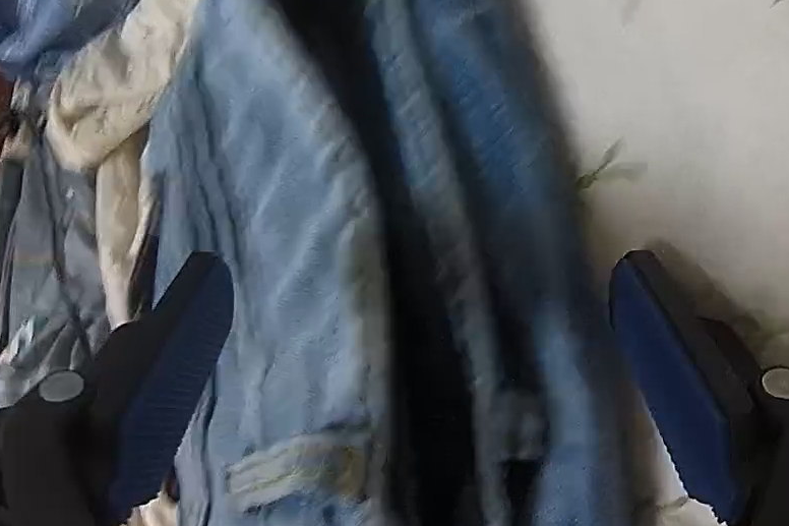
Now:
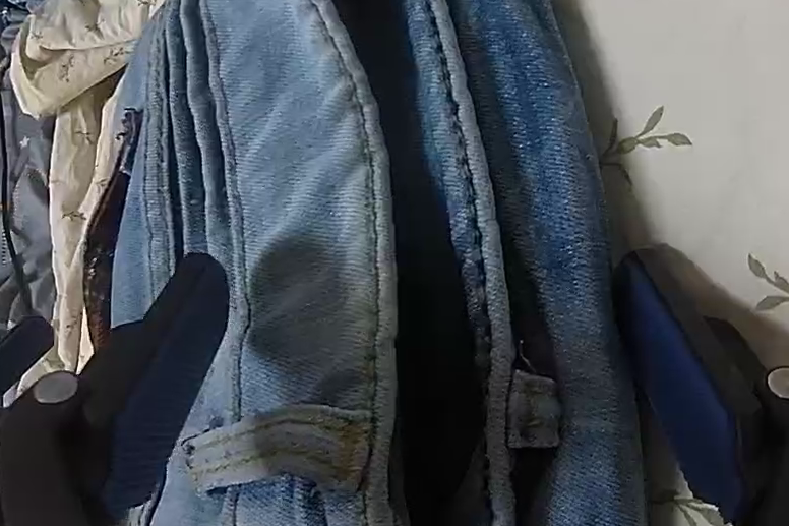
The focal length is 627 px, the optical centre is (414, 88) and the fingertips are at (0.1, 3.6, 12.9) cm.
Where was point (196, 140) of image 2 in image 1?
[210, 206]
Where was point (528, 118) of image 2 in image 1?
[499, 162]
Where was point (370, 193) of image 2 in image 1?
[362, 243]
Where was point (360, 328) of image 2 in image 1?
[361, 362]
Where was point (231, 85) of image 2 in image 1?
[236, 153]
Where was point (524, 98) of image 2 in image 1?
[495, 143]
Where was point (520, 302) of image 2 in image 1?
[502, 331]
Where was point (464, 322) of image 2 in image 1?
[451, 354]
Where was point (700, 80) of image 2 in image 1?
[648, 117]
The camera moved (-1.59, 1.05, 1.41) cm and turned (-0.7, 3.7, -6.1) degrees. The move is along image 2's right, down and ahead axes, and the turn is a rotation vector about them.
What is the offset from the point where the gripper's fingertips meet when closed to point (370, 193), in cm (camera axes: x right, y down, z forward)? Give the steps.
Match in image 1: (362, 243)
Lens distortion: small
With the camera's turn undone = (362, 243) rotated by (0.7, -3.7, 6.1) degrees = (305, 228)
Parallax in x = 305 - 370 = -65 px
Pixels from centre = 305 - 414 = -109 px
Depth = (focal length * move right - pixels from centre * move ahead) / parallax = (627 * (-1.59) - (-109) * 1.41) / (-65) = (-996.93 - (-153.69)) / (-65) = -843.24 / (-65) = 13.0 cm
Right of the camera = (x - centre x) * depth / focal length = (370 - 414) * 13.0 / 627 = -0.9 cm
Down from the camera = (y - centre y) * depth / focal length = (193 - 88) * 13.0 / 627 = 2.2 cm
From the fingertips = (right, down, depth) - fingertips = (-0.9, 2.2, 13.0) - (0.1, 3.6, 12.9) = (-1.0, -1.4, 0.1) cm
Would closing now pinch that exact spot? maybe
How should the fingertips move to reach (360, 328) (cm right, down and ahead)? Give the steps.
Match in image 1: (361, 362)
Lens distortion: too large to triangulate
Estimated depth: about 10.6 cm
Right of the camera: about -1.0 cm
Down from the camera: about 4.3 cm
From the fingertips = (right, down, depth) - fingertips = (-1.0, 4.3, 10.6) - (0.1, 3.6, 12.9) = (-1.1, 0.7, -2.3) cm
Would closing now pinch that exact spot? yes
